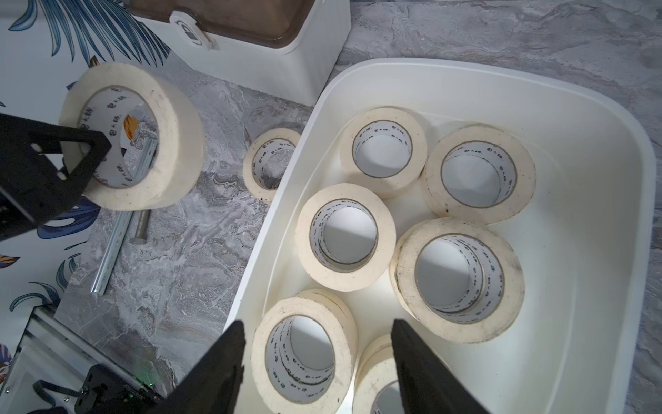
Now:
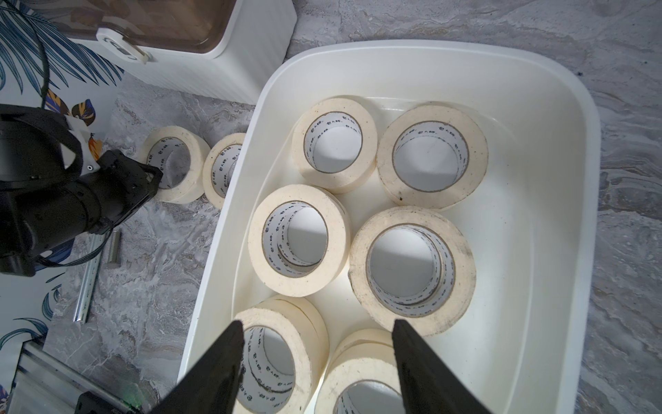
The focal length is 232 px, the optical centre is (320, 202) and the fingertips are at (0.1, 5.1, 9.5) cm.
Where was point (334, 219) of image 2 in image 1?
[385, 221]
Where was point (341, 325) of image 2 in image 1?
[373, 325]
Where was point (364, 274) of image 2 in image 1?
[413, 276]
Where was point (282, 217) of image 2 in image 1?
[326, 213]
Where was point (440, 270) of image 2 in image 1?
[482, 283]
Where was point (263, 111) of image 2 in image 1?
[322, 111]
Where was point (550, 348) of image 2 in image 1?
[595, 370]
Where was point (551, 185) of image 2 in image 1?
[599, 216]
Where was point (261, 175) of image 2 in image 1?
[310, 171]
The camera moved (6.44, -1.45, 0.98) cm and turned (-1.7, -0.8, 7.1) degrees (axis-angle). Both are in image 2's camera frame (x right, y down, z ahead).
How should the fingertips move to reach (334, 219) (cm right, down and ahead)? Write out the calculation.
In image 1: (385, 221)
Lens distortion: small
With the camera's turn undone = (385, 221) rotated by (1.7, 0.8, -7.1) degrees = (390, 206)
Parallax in x = 390 - 334 = 56 px
Pixels from centre = 390 - 320 = 70 px
Depth = (focal length · move right - pixels from centre · move ahead) / parallax = (232 · 6.44 - 70 · 0.98) / 56 = (1494.08 - 68.6) / 56 = 1425.48 / 56 = 25.5 cm
Right of the camera ≈ 1.5 cm
Down from the camera ≈ 1.7 cm
From the fingertips = (right, down, depth) - fingertips = (1.5, 1.7, 25.5) - (0.1, 5.1, 9.5) = (1.4, -3.4, 16.0) cm
Between the fingers? no
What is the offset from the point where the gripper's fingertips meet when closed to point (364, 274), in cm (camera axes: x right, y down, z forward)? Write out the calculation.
In image 1: (413, 276)
Lens distortion: small
With the camera's turn undone = (413, 276) rotated by (1.7, 0.8, -7.1) degrees = (424, 257)
Parallax in x = 424 - 364 = 60 px
Pixels from centre = 424 - 320 = 104 px
Depth = (focal length · move right - pixels from centre · move ahead) / parallax = (232 · 6.44 - 104 · 0.98) / 60 = (1494.08 - 101.92) / 60 = 1392.16 / 60 = 23.2 cm
Right of the camera ≈ 4.4 cm
Down from the camera ≈ 6.6 cm
From the fingertips = (right, down, depth) - fingertips = (4.4, 6.6, 23.2) - (0.1, 5.1, 9.5) = (4.3, 1.5, 13.7) cm
Between the fingers? no
